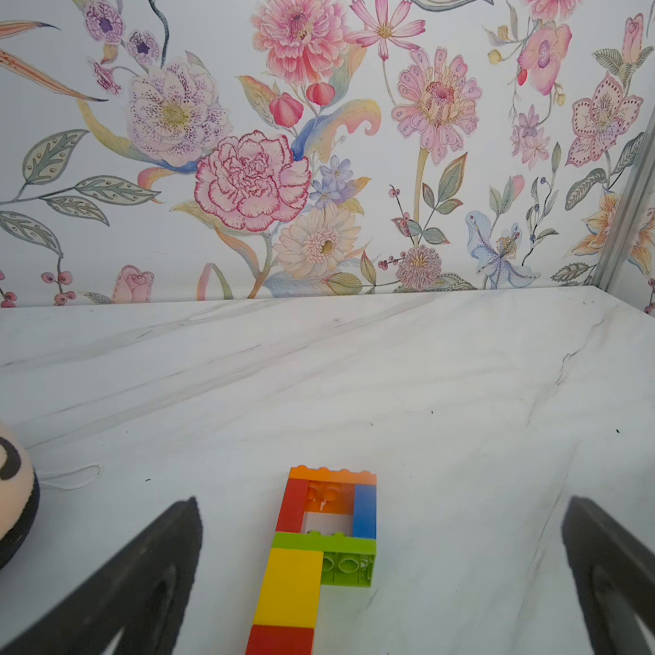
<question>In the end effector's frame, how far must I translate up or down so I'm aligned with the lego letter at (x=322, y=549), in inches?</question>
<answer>5.3 down</answer>
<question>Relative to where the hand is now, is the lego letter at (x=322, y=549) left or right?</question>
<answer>left</answer>
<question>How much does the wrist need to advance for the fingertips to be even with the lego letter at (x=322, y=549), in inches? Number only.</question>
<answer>3.1</answer>
